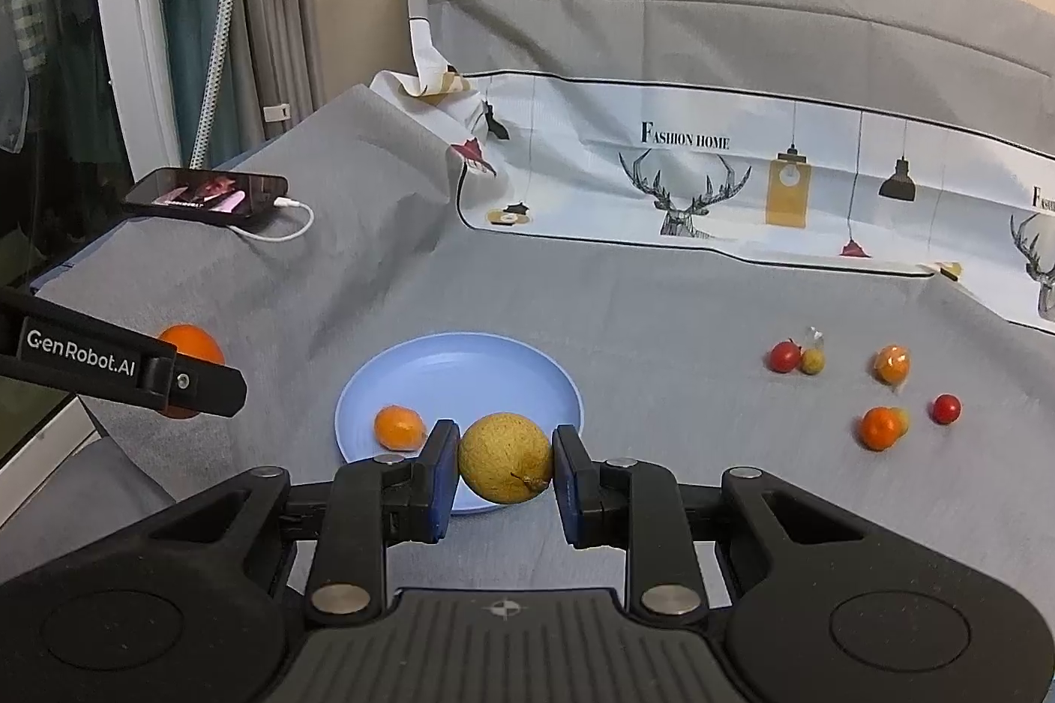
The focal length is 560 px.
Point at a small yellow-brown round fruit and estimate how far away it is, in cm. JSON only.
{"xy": [505, 459], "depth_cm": 13.1}
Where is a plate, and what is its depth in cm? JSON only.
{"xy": [464, 378], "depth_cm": 49.6}
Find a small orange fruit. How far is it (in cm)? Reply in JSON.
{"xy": [189, 334], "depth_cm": 19.4}
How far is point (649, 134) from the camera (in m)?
0.744
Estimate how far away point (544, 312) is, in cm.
59.5
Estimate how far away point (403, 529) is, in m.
0.093
